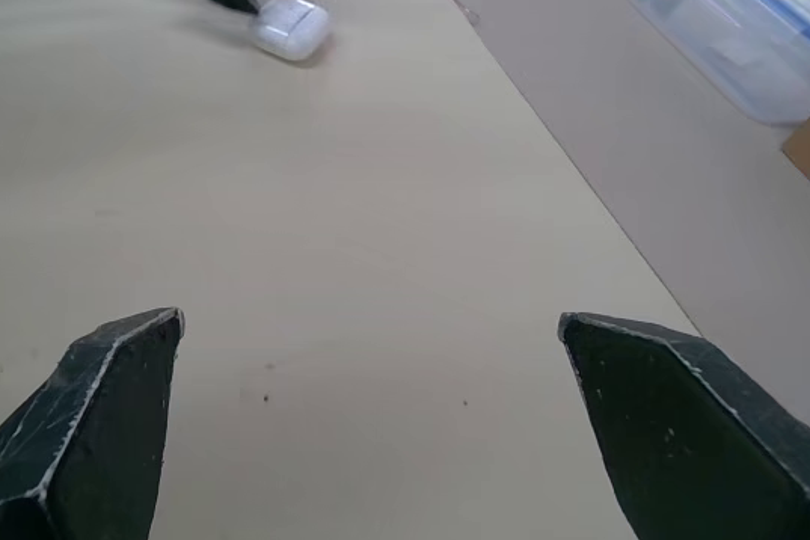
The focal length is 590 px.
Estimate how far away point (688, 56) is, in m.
0.456
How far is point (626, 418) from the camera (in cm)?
8.2
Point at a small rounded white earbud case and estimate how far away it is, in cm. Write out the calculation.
Pixel: (291, 26)
Opposite edges: (260, 12), (321, 43)
Size in pixels = √((321 − 260)² + (43 − 12)²) = 68 px
Physical size ≈ 4.1 cm
Distance from the camera = focal length × physical size / size in pixels = 590 × 4.1 / 68 = 35.6 cm
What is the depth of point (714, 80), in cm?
43.8
